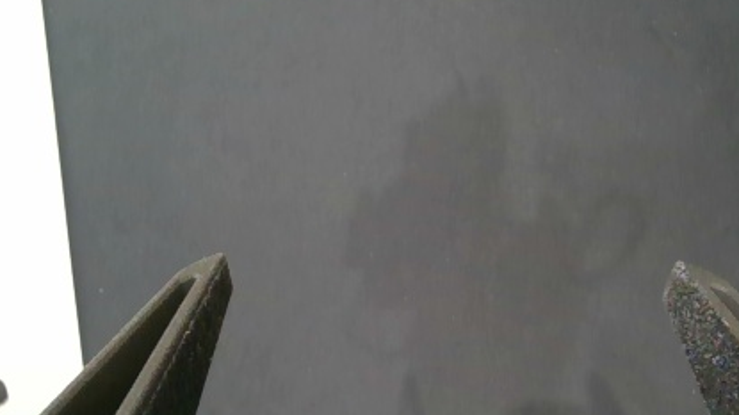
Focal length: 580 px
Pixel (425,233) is 0.000 metres above the tabletop.
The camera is 0.331 metres above the tabletop.
